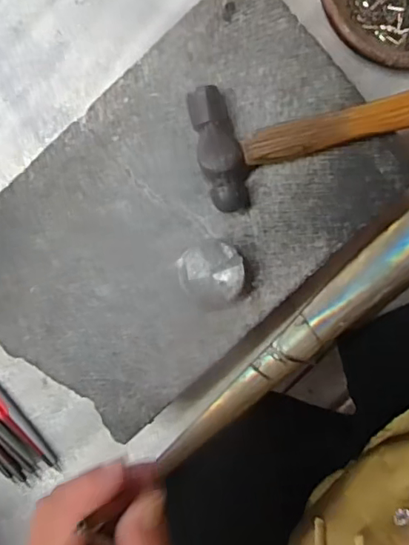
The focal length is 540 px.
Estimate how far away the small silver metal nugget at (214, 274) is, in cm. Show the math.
Endpoints: (177, 274), (246, 274)
Real size ≈ 3.7 cm
Size in the image = 246 - 177 = 69 px
Distance from the camera = focal length · real size / size in the image = 540 · 3.7 / 69 = 29.0 cm
